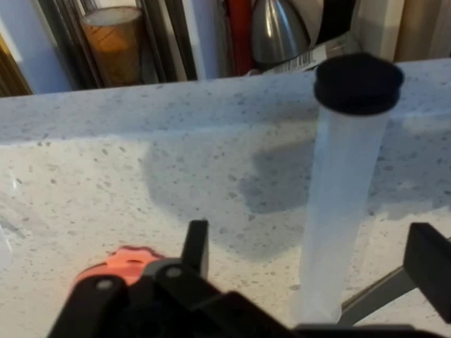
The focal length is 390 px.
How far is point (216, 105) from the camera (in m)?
0.166
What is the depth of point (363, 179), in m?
0.161
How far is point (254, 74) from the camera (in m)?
0.280
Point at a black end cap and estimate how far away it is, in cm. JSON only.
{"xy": [360, 81], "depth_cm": 12.5}
